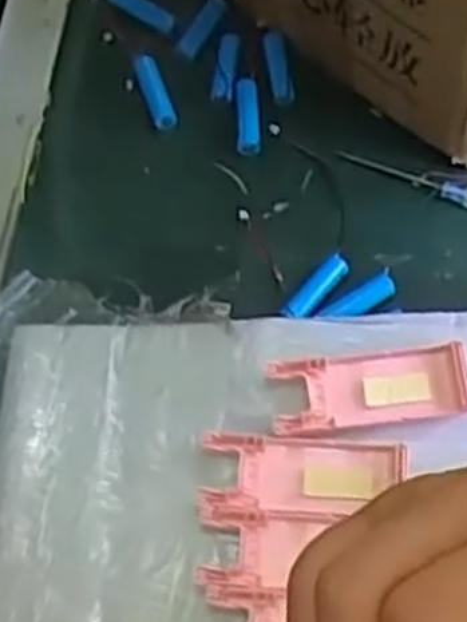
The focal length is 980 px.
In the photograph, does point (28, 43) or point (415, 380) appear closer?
point (415, 380)

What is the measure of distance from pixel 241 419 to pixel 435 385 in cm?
10.3

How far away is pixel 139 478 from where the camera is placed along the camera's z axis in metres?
0.48

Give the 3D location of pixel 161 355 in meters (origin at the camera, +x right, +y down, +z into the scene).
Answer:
(-0.038, 0.023, 0.517)

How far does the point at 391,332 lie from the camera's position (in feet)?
1.69

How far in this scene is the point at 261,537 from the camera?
47.5 cm

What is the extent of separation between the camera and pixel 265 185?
589mm

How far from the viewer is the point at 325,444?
494mm

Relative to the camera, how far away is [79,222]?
581 mm

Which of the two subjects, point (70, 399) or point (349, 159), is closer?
point (70, 399)

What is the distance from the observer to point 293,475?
490 millimetres

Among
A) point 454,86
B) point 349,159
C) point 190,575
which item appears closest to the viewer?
point 190,575

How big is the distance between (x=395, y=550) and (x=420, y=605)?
0.02m

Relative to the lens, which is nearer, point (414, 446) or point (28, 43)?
point (414, 446)

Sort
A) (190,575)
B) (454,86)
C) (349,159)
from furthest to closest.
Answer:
(349,159) > (454,86) > (190,575)

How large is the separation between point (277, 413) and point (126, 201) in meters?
0.17

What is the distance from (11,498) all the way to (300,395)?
0.15 m

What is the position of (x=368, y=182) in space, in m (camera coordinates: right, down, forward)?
(0.081, -0.077, 0.587)

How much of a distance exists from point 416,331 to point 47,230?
0.723 feet

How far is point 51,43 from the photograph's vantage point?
646mm

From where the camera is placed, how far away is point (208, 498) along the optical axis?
18.94 inches

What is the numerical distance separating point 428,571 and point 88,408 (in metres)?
0.31

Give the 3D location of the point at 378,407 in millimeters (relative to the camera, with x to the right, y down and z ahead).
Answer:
(75, 50, 503)
